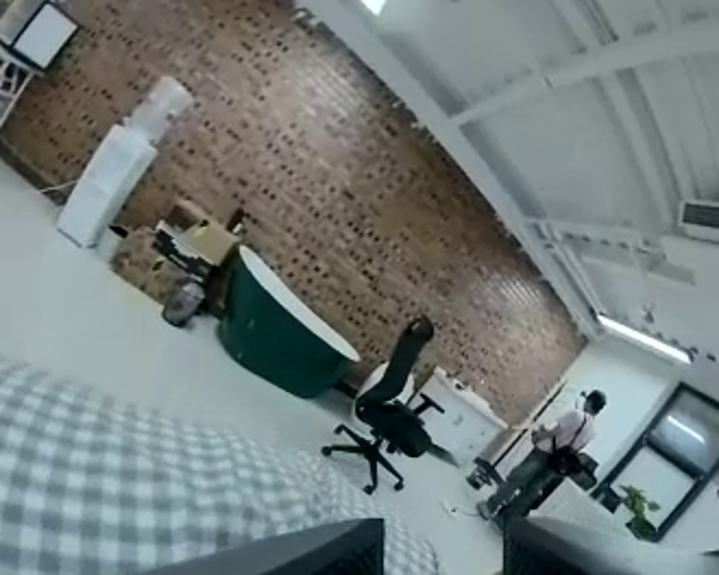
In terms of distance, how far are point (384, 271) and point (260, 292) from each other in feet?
4.58

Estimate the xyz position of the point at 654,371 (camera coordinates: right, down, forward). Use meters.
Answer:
(4.347, 1.071, 3.590)

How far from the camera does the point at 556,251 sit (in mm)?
3898

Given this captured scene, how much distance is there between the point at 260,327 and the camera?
2.65 metres

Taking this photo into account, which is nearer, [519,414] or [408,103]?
[408,103]

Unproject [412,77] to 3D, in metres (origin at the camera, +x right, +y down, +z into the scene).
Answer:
(0.422, -2.123, 3.201)

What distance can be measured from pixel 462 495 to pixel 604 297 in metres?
3.39

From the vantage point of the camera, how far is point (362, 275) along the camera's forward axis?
11.493ft

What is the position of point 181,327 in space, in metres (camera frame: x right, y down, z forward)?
(-1.380, 0.261, 2.569)

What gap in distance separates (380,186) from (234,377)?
2.19 m

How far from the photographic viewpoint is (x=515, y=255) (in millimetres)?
3964

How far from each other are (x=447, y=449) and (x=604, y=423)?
2.58 metres

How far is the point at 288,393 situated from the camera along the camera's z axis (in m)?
2.79

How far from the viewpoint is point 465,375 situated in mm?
4148

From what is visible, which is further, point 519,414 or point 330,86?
point 519,414

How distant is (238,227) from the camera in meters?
3.02

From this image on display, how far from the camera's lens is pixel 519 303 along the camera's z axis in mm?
4135

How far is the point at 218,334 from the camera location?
9.544 feet

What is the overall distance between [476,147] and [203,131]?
262.6 cm

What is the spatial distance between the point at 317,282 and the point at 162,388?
1.85 meters

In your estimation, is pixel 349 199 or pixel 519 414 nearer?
pixel 349 199
